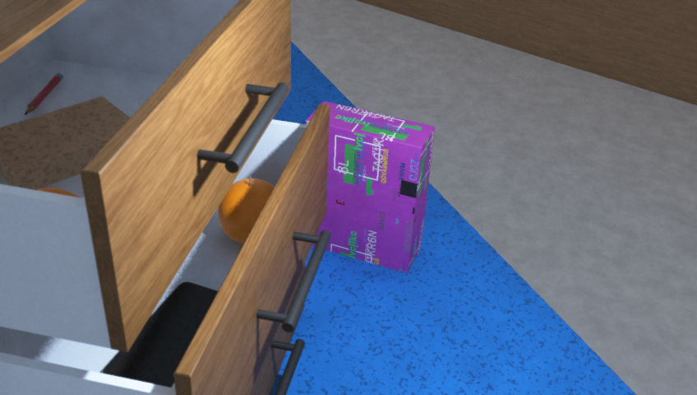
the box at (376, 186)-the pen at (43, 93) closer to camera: the pen
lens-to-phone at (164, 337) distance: 0.75 m
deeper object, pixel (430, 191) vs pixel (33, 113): pixel (430, 191)
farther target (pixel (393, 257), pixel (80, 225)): pixel (393, 257)
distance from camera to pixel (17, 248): 0.51 m
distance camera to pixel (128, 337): 0.54 m
